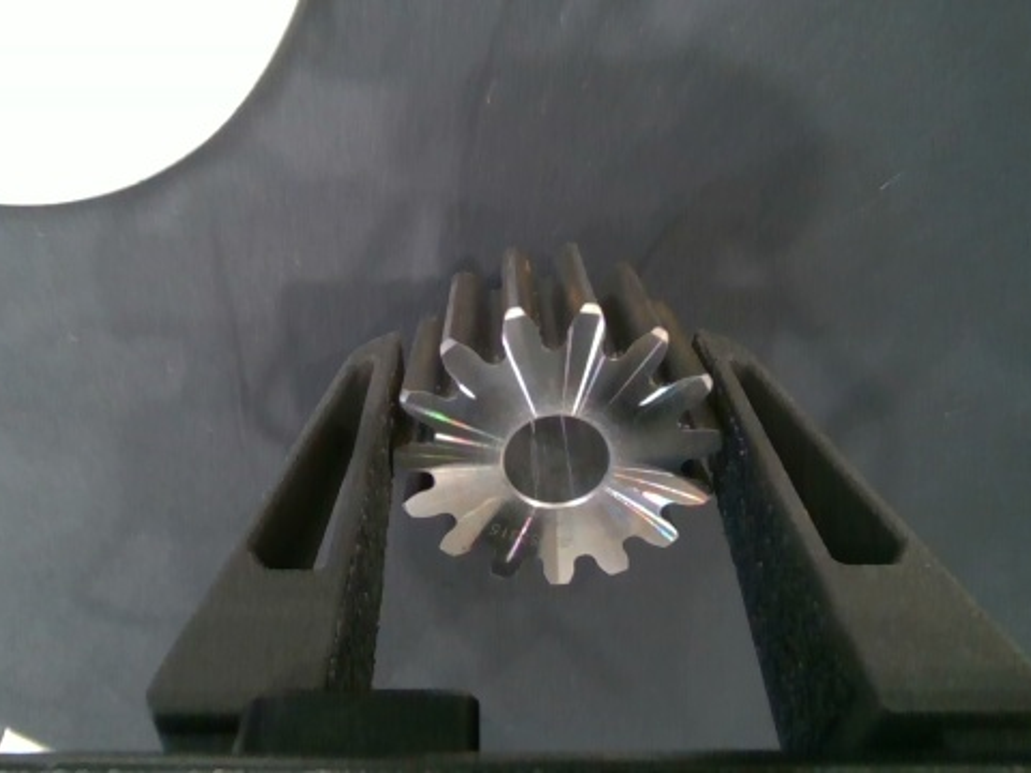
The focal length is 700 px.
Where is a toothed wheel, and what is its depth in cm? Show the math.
Position in the image: (559, 449)
Edges: (446, 369), (707, 500)
Size in pixels = √((707 - 446)² + (500 - 369)²) = 292 px
Physical size ≈ 4.4 cm
Depth = focal length × physical size / size in pixels = 700 × 4.4 / 292 = 10.5 cm
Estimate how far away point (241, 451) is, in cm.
17.3
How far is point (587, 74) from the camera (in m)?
0.127
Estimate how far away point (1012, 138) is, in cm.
12.9
